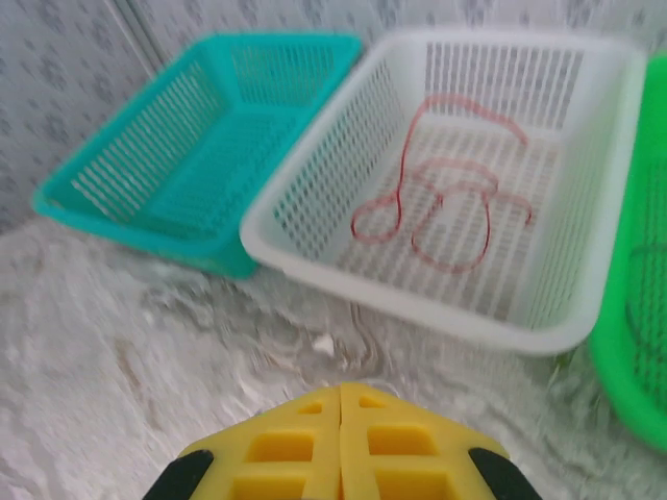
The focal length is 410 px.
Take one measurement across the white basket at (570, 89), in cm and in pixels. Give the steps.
Physical span ≈ 26.3 cm
Opposite edges: (301, 139), (620, 207)
Span in the image = √((620 - 301)² + (207 - 139)²) = 326 px
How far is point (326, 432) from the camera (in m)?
0.069
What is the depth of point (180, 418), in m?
0.360
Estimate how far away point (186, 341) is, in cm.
40.7
